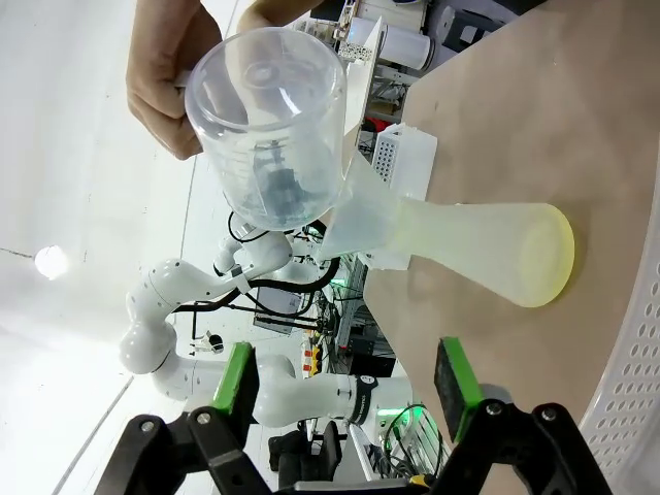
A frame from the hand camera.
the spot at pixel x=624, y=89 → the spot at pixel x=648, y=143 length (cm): 6.4
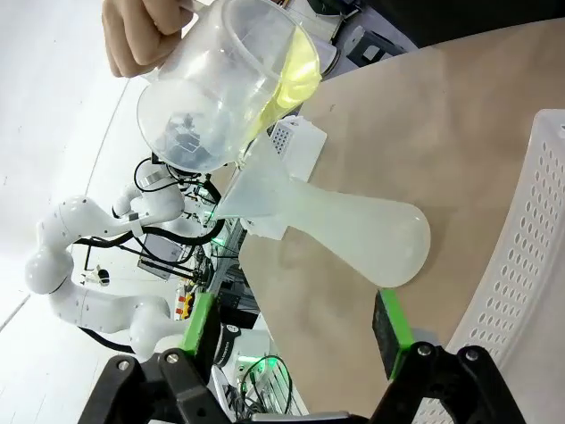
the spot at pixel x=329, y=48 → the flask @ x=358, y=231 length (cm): 338.9
